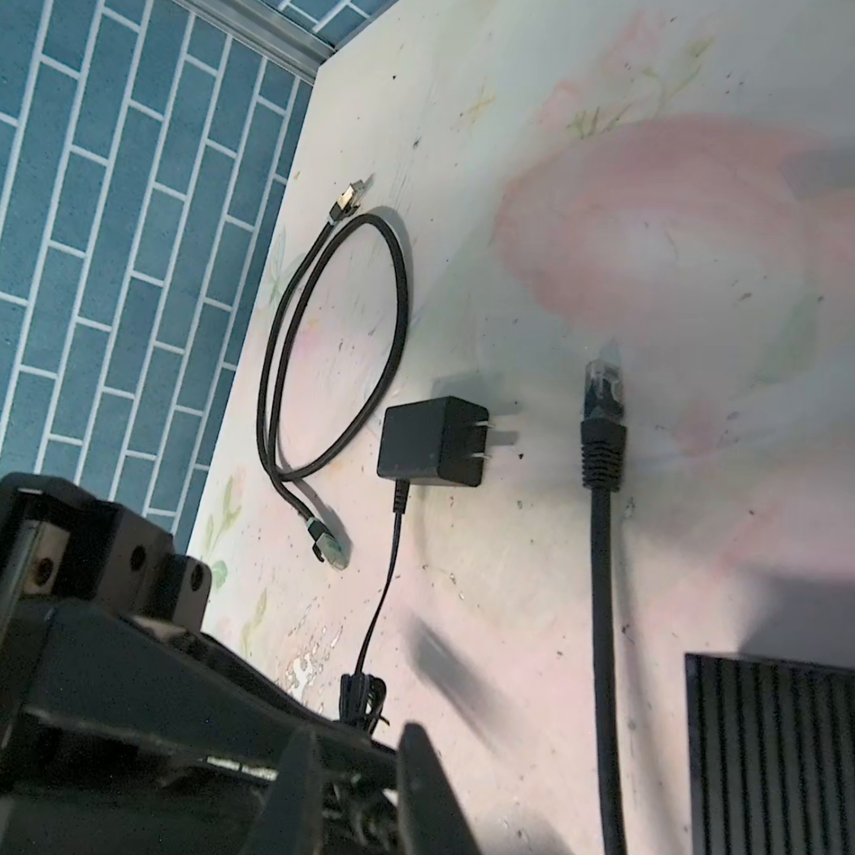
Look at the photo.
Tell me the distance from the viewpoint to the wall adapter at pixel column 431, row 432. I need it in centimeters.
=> 24.4 cm
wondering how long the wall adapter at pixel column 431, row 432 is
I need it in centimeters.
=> 5.1 cm
